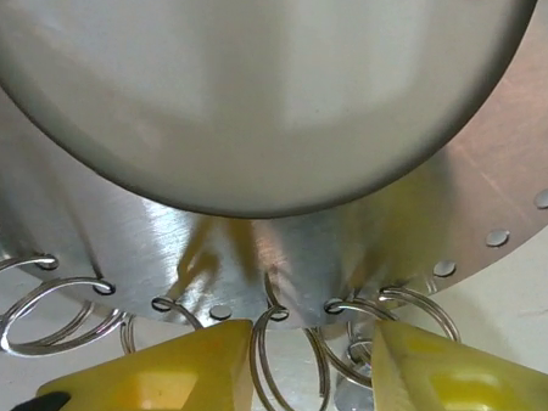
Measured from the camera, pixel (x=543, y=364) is 11 centimeters away.
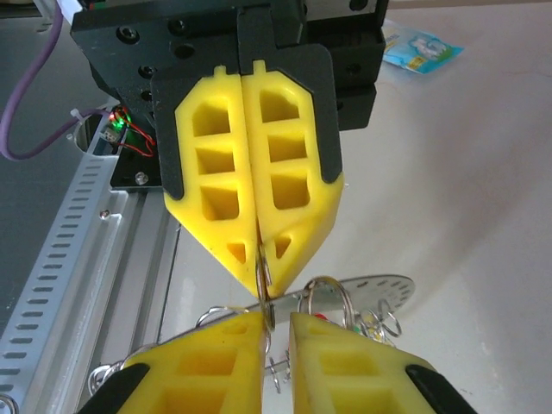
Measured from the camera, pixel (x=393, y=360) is 7 centimeters away.
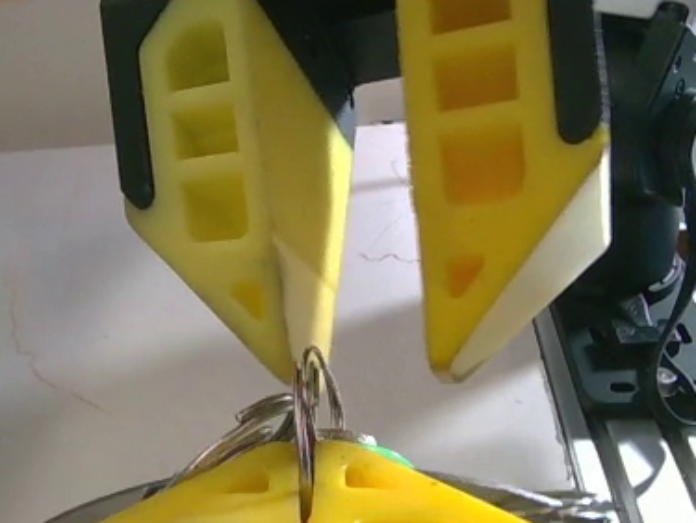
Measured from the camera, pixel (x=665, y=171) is 33 centimeters away.
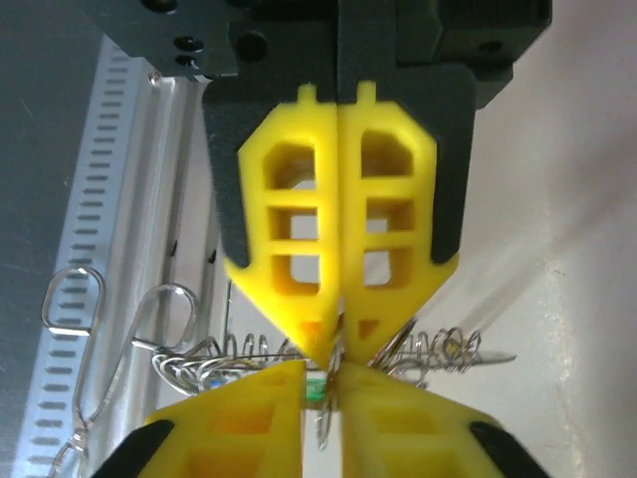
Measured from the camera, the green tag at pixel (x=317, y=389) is 9 centimeters away.
